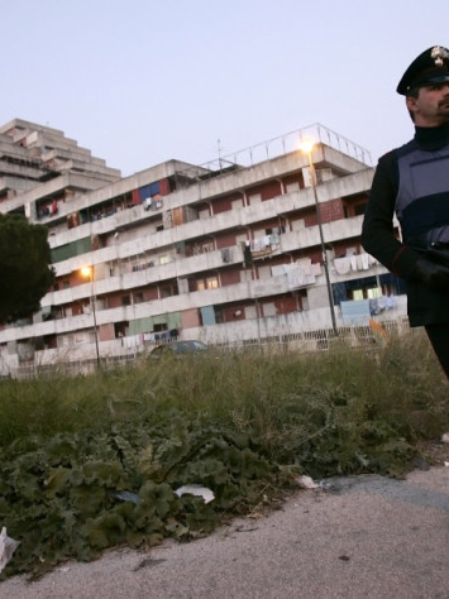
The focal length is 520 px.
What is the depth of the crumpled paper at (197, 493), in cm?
285.9
